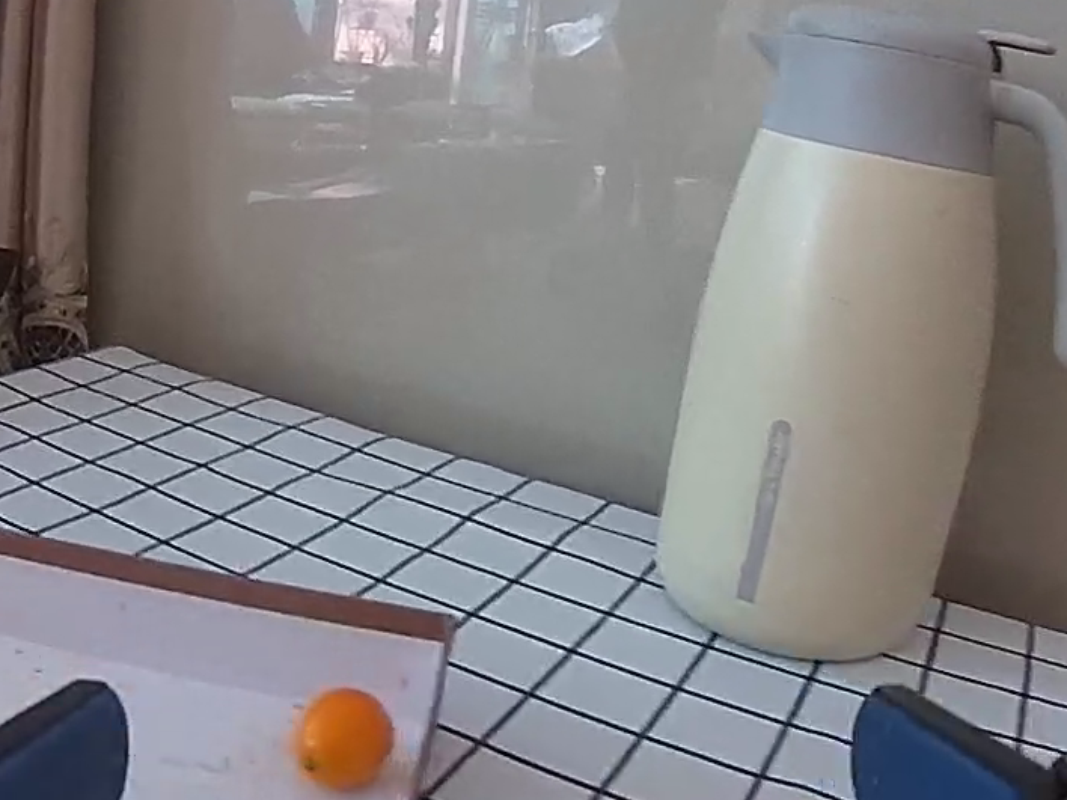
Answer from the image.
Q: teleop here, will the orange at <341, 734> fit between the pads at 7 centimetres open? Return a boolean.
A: true
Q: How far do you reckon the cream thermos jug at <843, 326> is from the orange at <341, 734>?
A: 24.3 centimetres
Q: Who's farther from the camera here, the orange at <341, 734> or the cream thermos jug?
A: the cream thermos jug
